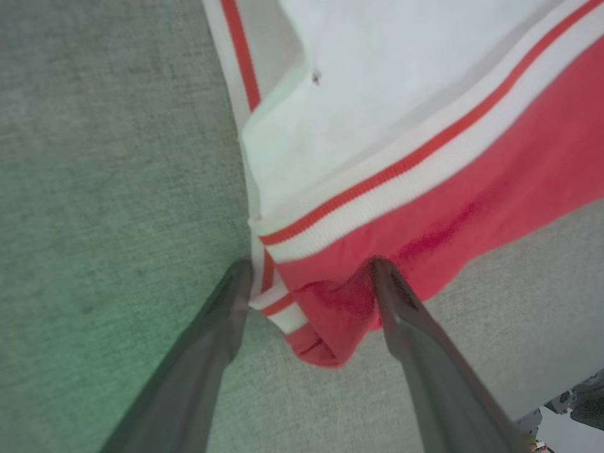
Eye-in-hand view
Query: How far into the scene is the spot at pixel 578,357, counting from the camera? (in centimetres) Roughly is fine.
Result: 16
Query: What distance separates the spot at pixel 59,164 from the camera? (in centimetres) Roughly is fine.
Result: 8
Query: For this image, determine the depth of the spot at pixel 114,251. (in centimetres) Roughly is fine.
Result: 9
Query: What's the z-distance of the spot at pixel 250,263 from the camera? (in centimetres) Roughly is fine.
Result: 9
Query: How much distance separates the camera from the spot at pixel 257,185? (in centimetres) Roughly is fine.
Result: 8
Query: How far do you reckon the spot at pixel 250,263 is from the spot at pixel 59,164? (in centimetres) Roughly is fine.
Result: 6
Query: Need depth of the spot at pixel 428,223 from the camera. (in centimetres) Roughly is fine.
Result: 10
Query: Roughly how far is the spot at pixel 511,245 from the spot at pixel 114,251 in the actual scene? (in centimetres) Roughly is fine.
Result: 14
